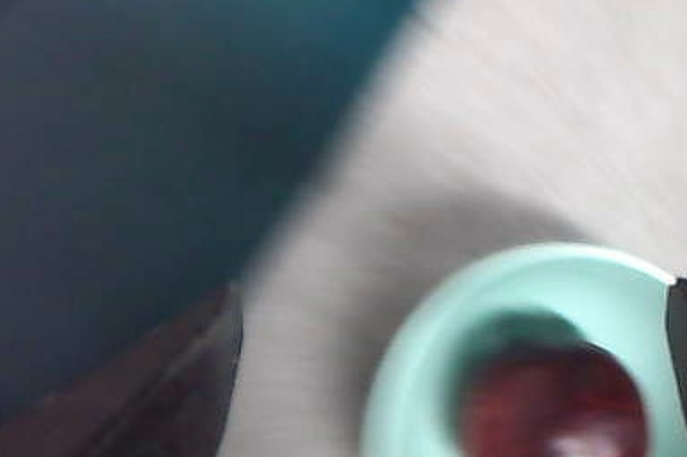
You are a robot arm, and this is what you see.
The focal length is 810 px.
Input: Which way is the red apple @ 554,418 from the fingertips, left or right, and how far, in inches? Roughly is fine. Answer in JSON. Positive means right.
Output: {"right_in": 1}
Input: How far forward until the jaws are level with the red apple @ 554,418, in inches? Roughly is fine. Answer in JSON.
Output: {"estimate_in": 4}
